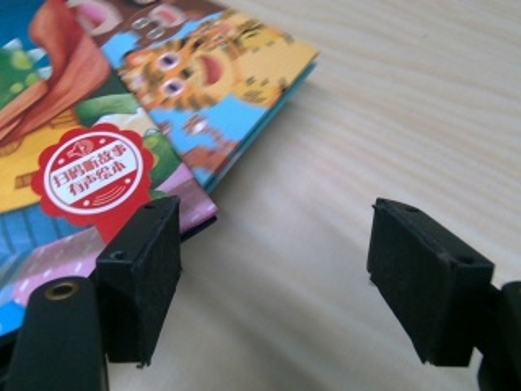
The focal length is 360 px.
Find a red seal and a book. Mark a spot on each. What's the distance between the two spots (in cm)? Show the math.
Red seal: at (90, 180), depth: about 10.9 cm
Book: at (36, 155), depth: about 10.4 cm
Gap across the image: about 1.5 cm
Depth gap = 10.9 - 10.4 = 0.5 cm
Distance = sqrt(gap across the image^2 + depth gap^2) = sqrt(1.5^2 + 0.5^2) = 1.6 cm
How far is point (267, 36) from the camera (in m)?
0.16
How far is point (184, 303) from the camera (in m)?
0.13
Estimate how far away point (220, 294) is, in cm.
13.3
